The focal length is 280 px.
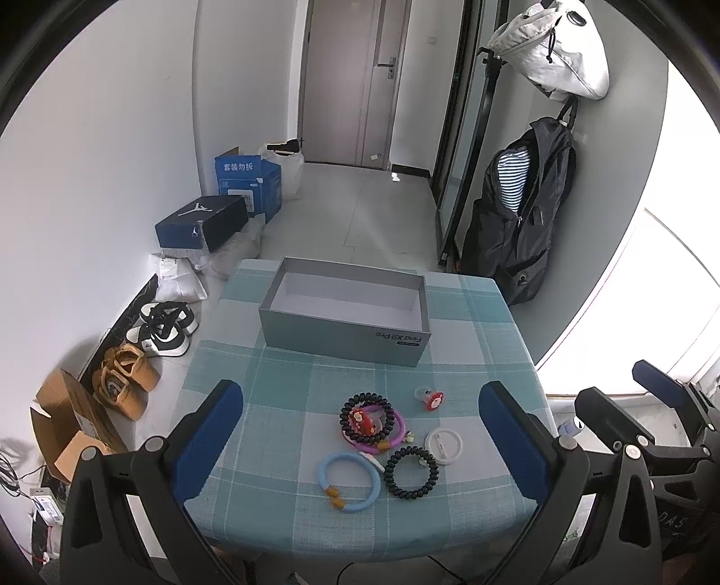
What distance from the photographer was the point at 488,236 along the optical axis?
1.767ft

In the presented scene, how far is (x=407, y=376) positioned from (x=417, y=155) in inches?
94.22

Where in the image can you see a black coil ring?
(411, 471)

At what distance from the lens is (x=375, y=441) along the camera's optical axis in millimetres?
235

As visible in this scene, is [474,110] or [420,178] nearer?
[474,110]

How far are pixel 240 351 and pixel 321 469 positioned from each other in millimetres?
166

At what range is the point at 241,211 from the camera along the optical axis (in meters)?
1.071

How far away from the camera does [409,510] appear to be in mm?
200

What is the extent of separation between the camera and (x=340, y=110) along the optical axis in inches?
77.55

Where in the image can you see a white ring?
(443,446)

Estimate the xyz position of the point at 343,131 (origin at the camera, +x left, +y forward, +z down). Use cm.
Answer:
(14.4, 210.3, -155.5)

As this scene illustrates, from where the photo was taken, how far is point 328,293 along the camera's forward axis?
371mm

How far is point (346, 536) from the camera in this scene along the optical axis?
0.586 feet

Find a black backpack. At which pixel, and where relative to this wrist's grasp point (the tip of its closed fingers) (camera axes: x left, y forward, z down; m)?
(522,216), offset (-0.328, 0.338, -0.216)

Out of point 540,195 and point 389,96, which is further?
point 389,96

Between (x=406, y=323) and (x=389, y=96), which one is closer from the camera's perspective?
(x=406, y=323)

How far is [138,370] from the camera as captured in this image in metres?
0.589

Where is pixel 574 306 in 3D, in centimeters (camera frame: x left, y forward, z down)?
(-41.7, 41.9, 0.0)

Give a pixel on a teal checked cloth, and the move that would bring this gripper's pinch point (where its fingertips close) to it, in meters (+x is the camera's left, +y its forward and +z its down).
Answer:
[473,360], offset (-0.145, 0.199, 0.034)

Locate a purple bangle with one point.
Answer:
(396, 432)

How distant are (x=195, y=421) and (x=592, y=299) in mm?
580

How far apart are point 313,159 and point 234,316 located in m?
2.424

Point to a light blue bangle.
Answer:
(348,482)
